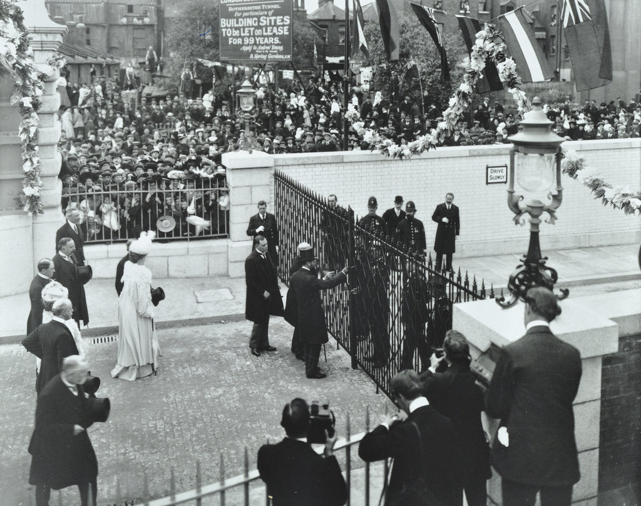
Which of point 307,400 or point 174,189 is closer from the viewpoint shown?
point 307,400

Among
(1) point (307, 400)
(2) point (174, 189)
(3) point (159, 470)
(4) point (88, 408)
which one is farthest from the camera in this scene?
(2) point (174, 189)

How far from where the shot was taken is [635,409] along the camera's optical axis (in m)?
5.88

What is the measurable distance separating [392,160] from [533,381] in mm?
11926

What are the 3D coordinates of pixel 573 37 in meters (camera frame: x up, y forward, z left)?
(3.13, 11.26, -3.67)

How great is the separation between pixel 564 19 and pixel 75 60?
3731 centimetres

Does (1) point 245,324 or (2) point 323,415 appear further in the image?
(1) point 245,324

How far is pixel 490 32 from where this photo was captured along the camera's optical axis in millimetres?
13812

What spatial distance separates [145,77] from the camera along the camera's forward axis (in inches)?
2194

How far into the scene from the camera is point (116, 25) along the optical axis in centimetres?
6462

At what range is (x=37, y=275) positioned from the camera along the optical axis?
8922mm

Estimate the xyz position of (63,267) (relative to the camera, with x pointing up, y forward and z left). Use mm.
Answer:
(-192, 10102, 3346)

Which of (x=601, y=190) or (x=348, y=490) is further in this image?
(x=601, y=190)

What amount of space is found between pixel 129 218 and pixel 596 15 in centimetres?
857

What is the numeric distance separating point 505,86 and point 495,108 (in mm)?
21461

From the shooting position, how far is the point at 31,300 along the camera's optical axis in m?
8.89

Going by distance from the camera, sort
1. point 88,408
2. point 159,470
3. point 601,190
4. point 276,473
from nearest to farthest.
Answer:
point 276,473 → point 88,408 → point 159,470 → point 601,190

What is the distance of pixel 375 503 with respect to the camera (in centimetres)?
675

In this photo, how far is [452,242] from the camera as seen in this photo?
50.5 feet

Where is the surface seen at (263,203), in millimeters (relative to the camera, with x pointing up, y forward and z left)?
(877, 13672, 1009)

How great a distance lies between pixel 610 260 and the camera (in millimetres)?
16844

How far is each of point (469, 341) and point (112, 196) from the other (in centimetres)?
998

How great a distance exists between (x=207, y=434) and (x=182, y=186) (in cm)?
711
